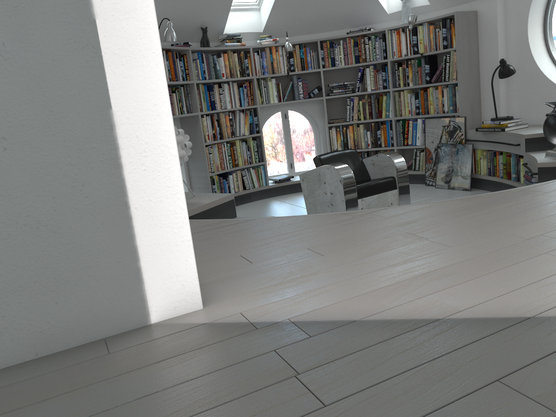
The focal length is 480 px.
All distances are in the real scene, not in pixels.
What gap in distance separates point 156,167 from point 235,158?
16.5 ft

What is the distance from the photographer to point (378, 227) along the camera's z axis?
214cm

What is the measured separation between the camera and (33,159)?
124 centimetres

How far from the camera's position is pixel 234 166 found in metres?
6.41

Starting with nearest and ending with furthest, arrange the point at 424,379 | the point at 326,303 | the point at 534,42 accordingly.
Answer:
the point at 424,379, the point at 326,303, the point at 534,42

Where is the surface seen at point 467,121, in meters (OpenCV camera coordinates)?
(2.28, -0.87, 5.77)

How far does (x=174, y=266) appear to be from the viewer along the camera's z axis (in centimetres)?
144

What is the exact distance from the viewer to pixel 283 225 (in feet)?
7.77

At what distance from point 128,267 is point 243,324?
366mm

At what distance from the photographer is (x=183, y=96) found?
5771mm

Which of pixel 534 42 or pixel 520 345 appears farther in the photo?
pixel 534 42

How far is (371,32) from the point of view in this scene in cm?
631

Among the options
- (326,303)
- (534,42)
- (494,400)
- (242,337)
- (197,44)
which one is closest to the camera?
(494,400)

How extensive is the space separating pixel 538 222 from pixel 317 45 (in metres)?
5.12

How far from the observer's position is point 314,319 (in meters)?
1.32

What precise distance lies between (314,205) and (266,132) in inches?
1123

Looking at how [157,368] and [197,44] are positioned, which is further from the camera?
[197,44]

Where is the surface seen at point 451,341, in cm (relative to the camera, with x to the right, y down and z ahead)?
(41, 35, 113)

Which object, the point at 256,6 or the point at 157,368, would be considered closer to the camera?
the point at 157,368

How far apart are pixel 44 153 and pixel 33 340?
0.50 meters

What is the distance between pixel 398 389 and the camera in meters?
0.97

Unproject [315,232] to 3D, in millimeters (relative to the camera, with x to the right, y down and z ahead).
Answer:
(169, 173, 2184)

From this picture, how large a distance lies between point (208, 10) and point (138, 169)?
4.95 m
